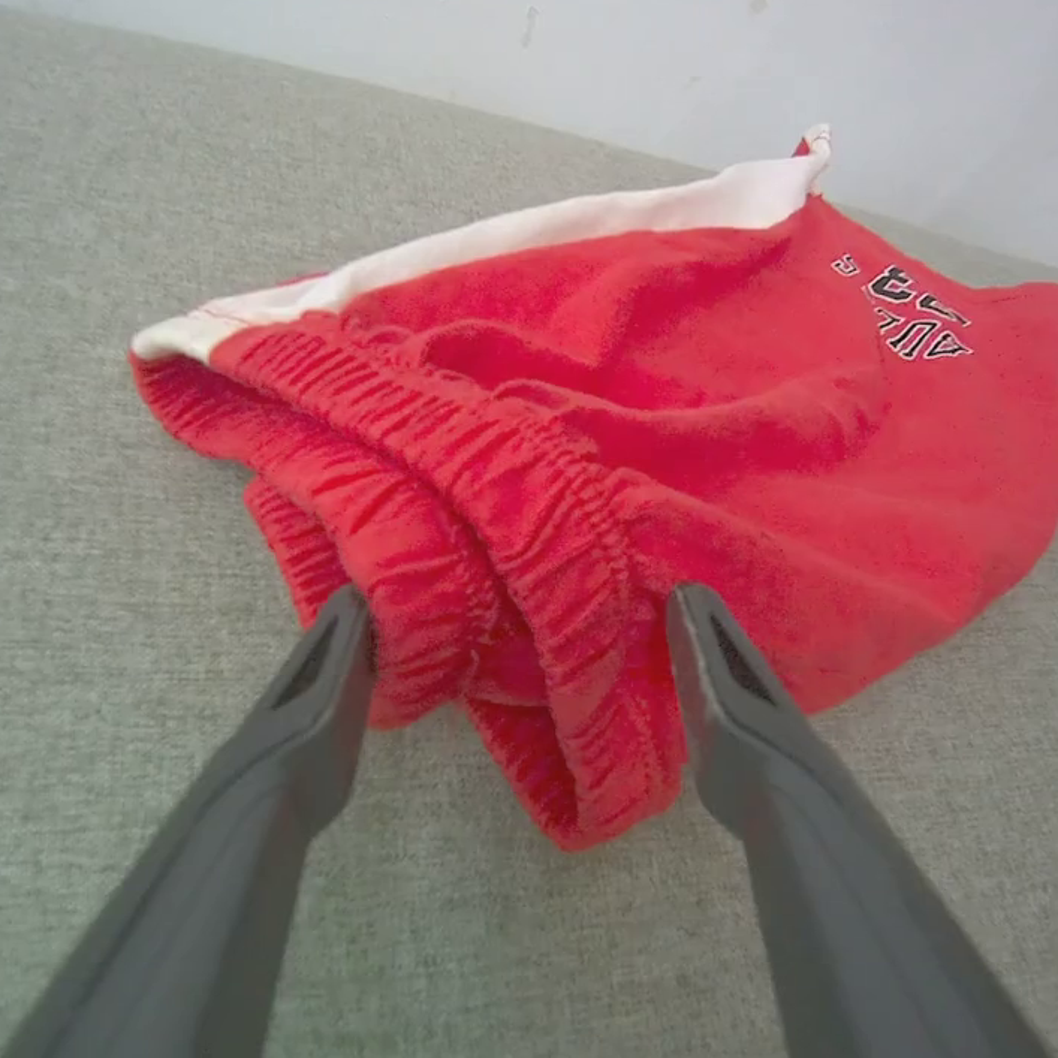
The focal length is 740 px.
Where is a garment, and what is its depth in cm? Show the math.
Pixel: (784, 446)
Edge pixels: (527, 209), (824, 706)
Size in the image = sqrt((824 - 527)^2 + (706 - 209)^2) = 579 px
True size ≈ 14.4 cm
Distance = focal length * true size / size in the image = 740 * 14.4 / 579 = 18.4 cm
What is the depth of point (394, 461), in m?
0.115
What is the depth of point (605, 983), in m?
0.125
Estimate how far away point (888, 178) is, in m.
0.517
